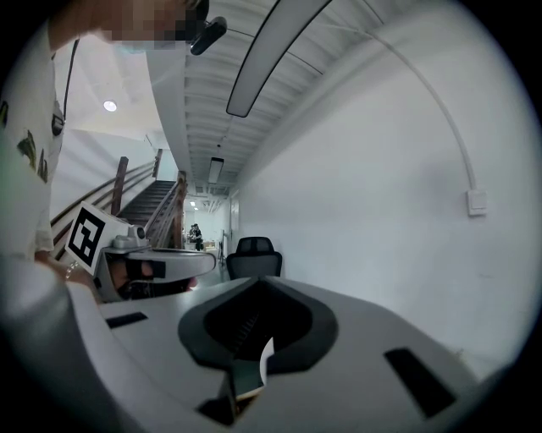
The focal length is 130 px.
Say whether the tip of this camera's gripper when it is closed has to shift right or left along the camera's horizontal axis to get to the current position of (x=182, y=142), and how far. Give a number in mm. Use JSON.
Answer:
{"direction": "left", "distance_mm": 1135}

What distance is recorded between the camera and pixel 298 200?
106.6 centimetres

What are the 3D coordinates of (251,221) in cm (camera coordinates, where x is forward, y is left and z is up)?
(200.4, 27.0, -8.1)

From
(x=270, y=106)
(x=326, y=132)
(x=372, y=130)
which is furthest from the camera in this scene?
(x=270, y=106)

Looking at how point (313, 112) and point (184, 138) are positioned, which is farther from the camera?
point (184, 138)

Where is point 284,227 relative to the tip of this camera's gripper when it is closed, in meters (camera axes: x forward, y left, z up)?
(1.126, -0.161, -0.063)

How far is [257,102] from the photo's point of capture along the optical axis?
1096 mm

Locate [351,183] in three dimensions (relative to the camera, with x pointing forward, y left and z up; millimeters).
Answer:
(652, -477, 190)

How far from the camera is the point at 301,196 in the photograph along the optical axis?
103.9 centimetres

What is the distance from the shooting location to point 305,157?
3.256 feet

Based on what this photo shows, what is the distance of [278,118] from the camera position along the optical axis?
52.99 inches

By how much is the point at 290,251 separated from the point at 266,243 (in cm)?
23.4

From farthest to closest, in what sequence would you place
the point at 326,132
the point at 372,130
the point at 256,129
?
the point at 256,129 > the point at 326,132 > the point at 372,130

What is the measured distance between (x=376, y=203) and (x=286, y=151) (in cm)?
98.5

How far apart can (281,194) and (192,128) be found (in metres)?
1.454

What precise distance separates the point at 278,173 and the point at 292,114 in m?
0.661

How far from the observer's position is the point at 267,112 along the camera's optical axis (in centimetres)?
124.6

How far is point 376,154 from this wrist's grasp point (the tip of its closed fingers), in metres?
0.786

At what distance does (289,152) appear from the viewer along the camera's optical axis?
3.904ft

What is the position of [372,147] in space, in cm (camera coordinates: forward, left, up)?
(52.5, -54.8, 36.5)

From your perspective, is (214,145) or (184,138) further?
(214,145)

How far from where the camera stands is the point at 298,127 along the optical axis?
105.7cm

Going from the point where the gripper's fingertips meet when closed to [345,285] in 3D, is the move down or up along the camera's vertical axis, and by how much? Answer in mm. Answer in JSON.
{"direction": "down", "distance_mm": 363}

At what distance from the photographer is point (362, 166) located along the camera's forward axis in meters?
0.585

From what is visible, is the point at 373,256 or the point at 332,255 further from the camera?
the point at 332,255

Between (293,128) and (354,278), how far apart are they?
1352 millimetres

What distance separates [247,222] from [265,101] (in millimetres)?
1743
